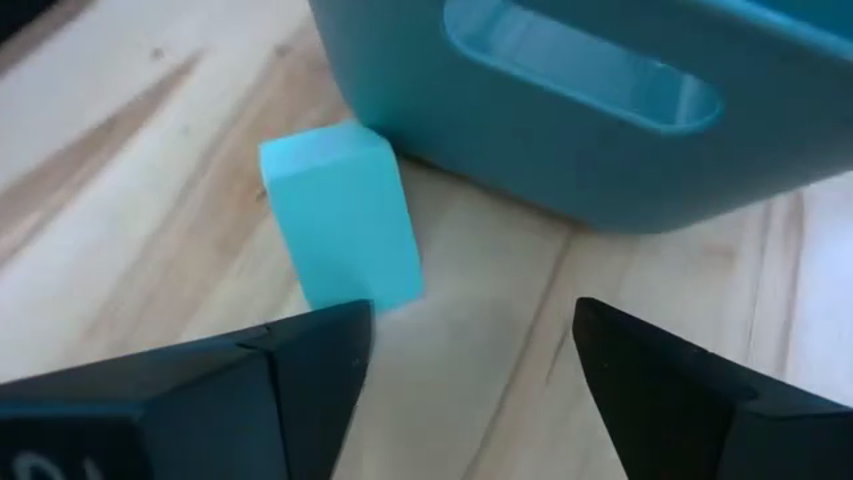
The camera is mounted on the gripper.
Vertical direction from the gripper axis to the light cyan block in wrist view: up
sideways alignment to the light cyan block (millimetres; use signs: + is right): -31
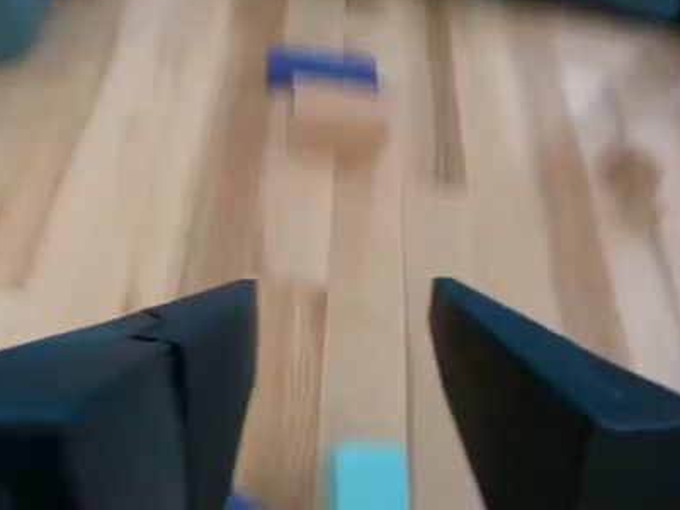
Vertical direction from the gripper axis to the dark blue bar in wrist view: up
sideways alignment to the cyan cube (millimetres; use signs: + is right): 20
